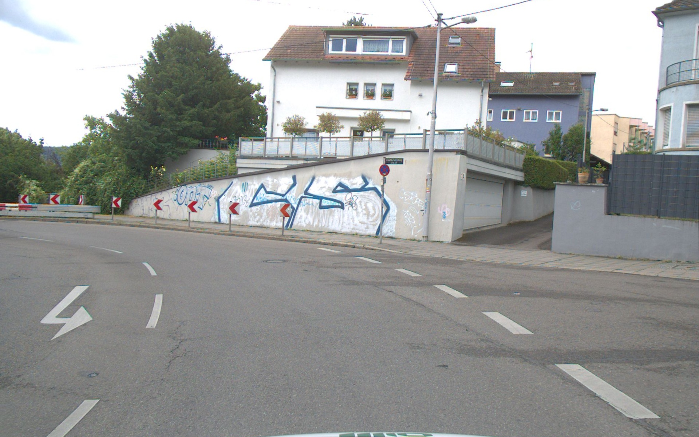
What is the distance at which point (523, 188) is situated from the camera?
31068 millimetres

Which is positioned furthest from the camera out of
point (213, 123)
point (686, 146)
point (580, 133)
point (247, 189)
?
point (580, 133)

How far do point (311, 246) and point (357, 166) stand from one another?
233 inches

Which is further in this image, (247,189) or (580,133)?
(580,133)

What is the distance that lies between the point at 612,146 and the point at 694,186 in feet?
221

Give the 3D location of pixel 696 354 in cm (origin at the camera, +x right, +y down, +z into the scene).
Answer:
(364, 141, 626)

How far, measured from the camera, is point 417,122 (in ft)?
105

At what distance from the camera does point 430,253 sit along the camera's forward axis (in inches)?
749

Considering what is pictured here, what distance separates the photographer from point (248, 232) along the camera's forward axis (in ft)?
85.7

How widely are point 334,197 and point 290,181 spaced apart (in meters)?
2.89

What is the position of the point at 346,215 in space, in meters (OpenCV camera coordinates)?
(-0.40, 0.02, 25.68)

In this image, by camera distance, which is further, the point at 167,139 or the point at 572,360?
the point at 167,139

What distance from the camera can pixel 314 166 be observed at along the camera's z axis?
27.3 metres

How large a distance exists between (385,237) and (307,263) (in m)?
8.88

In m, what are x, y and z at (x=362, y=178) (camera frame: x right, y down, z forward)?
(0.30, -1.49, 25.44)

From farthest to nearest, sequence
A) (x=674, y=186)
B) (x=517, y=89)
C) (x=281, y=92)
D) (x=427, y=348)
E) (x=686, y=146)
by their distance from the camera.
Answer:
(x=517, y=89), (x=281, y=92), (x=686, y=146), (x=674, y=186), (x=427, y=348)

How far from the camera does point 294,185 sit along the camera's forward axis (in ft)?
91.9

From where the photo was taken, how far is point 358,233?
25183mm

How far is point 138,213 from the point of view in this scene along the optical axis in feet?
118

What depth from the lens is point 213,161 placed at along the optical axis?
36.9 meters

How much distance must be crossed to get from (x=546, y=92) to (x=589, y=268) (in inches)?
1576

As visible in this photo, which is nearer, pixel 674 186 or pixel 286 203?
pixel 674 186

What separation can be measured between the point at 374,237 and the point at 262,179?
7773 millimetres
